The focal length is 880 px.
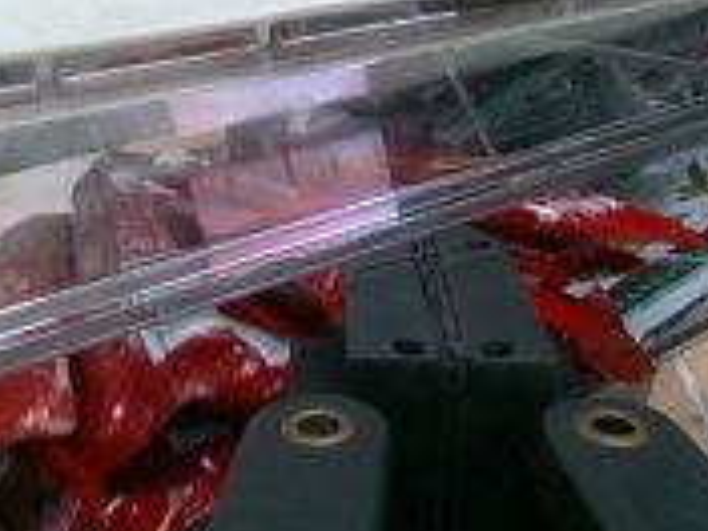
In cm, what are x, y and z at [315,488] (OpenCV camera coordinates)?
(-0.3, 1.8, 6.9)

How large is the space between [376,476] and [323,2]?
130mm

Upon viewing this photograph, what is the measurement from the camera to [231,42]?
0.17m

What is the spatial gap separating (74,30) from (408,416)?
0.335 feet

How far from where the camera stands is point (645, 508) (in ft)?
0.22

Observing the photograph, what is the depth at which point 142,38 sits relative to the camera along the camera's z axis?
0.16 metres

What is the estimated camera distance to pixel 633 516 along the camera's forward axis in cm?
6.6

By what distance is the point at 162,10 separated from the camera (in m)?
0.17

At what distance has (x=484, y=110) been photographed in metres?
0.21

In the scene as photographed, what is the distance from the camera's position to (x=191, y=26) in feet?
0.54

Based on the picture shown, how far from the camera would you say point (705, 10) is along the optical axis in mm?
254

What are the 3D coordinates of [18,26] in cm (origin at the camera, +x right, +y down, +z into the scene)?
(-5.8, -4.1, 15.3)

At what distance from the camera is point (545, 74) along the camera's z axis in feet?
0.72

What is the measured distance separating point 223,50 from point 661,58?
133mm

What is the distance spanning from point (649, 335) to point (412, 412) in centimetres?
12.6

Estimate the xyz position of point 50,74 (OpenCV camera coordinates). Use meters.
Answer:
(-0.052, -0.033, 0.152)

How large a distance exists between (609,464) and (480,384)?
0.060ft
